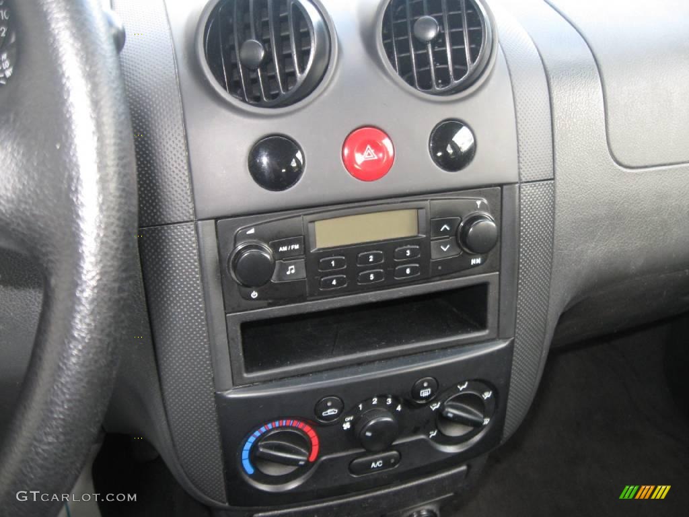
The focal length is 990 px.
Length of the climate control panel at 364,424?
Approx. 19.5 centimeters
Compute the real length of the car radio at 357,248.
Approx. 17.2 centimeters
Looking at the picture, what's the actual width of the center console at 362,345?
Approx. 26.9 centimeters
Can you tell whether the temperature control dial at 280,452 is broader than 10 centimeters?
No
